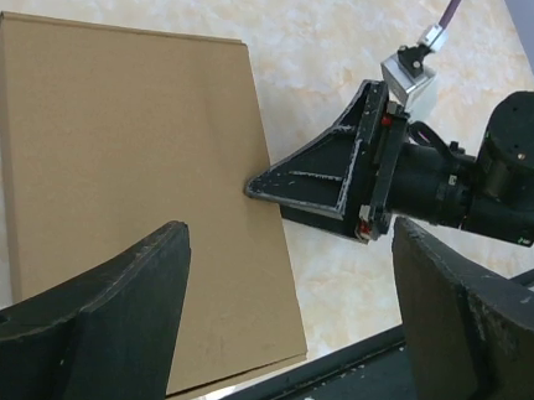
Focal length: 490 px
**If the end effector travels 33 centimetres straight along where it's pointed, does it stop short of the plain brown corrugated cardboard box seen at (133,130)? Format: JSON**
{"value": false}

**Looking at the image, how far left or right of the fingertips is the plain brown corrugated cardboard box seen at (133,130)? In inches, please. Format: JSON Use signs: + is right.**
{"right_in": -4.3}

